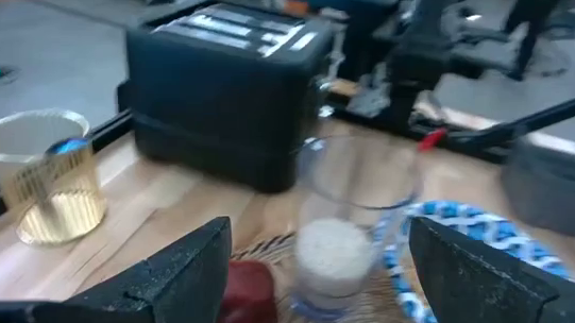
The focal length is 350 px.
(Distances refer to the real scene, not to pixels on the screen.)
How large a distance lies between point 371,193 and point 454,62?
2.441 ft

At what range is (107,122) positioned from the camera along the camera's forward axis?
1.561 feet

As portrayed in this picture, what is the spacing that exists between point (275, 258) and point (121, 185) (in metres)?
0.206

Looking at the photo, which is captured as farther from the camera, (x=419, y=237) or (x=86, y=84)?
(x=86, y=84)

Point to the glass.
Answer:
[336, 241]

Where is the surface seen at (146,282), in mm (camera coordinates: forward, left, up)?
(64, 27, -23)

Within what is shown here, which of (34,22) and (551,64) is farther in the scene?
(551,64)

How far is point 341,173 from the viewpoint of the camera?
0.278m

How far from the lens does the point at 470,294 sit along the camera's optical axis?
0.247ft

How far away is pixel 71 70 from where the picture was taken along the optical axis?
95.96 inches

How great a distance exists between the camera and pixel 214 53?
0.350 meters

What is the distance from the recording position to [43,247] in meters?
0.325

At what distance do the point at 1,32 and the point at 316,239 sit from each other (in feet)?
11.806

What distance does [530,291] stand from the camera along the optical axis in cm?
6.0

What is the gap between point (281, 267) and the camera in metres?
0.338

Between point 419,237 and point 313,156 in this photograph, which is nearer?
point 419,237

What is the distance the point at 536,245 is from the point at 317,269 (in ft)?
0.862

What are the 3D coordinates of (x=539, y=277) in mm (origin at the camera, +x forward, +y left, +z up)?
(65, -49, -23)
